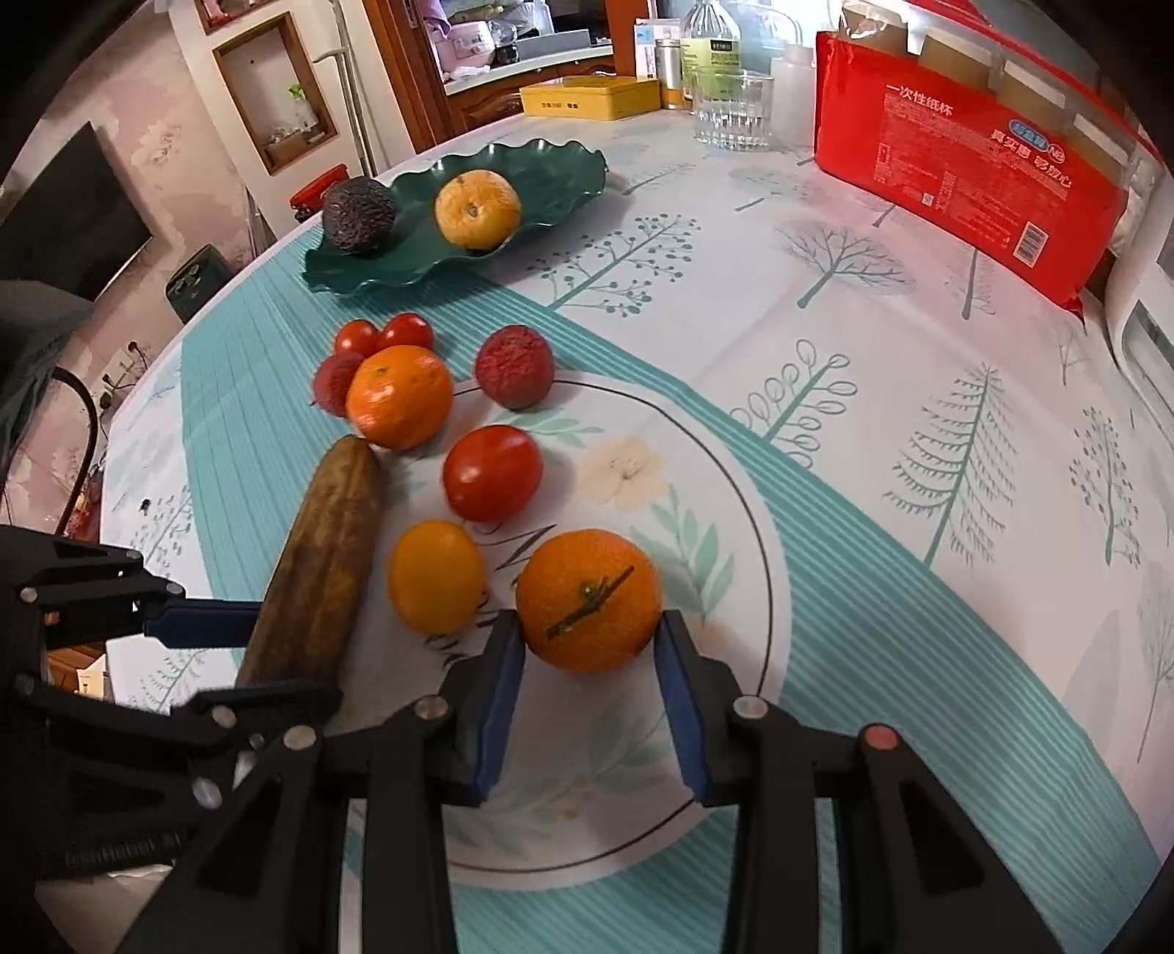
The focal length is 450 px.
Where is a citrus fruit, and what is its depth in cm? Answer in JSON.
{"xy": [588, 588], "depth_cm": 10.6}
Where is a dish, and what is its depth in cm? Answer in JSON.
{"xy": [556, 180], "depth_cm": 28.1}
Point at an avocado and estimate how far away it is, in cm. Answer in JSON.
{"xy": [356, 207], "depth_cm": 24.1}
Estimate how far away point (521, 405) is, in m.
0.178
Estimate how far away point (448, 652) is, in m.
0.142
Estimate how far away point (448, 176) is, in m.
0.319
